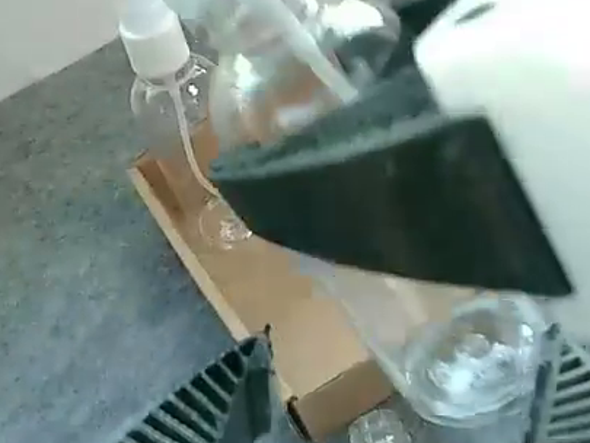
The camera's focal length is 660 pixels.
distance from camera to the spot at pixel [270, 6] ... 112mm
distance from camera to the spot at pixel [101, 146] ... 391mm
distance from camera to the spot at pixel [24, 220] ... 365mm
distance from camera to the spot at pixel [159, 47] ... 240mm
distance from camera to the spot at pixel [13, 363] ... 305mm
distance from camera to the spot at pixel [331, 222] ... 90mm
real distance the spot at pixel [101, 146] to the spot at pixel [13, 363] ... 141mm
